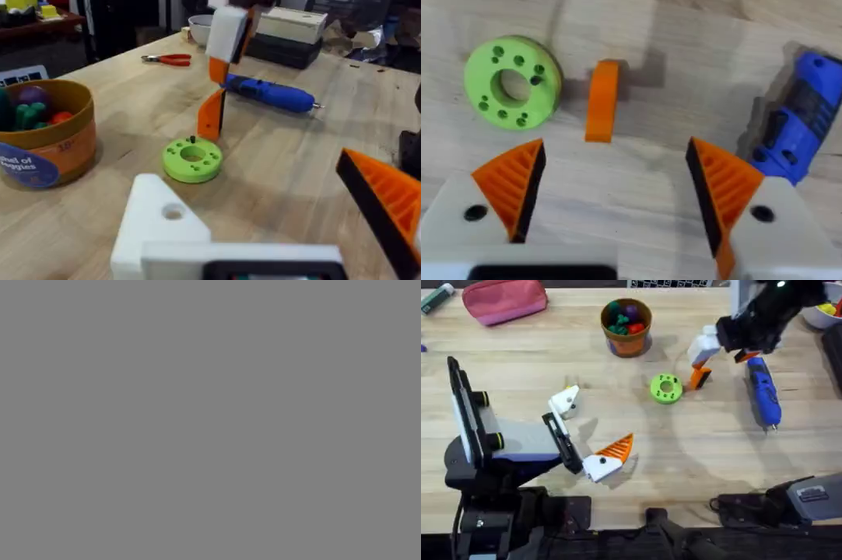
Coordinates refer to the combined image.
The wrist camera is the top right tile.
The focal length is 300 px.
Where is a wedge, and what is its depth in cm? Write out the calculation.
Location: (604, 98)
Edge pixels: (588, 100), (616, 102)
Apparent size = √((616 - 588)² + (102 - 100)²) = 28 px
Physical size ≈ 2.1 cm
Depth = focal length · physical size / apparent size = 300 · 2.1 / 28 = 22.5 cm
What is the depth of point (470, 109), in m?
0.314
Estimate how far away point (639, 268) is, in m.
0.404
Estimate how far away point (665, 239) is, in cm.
37.7
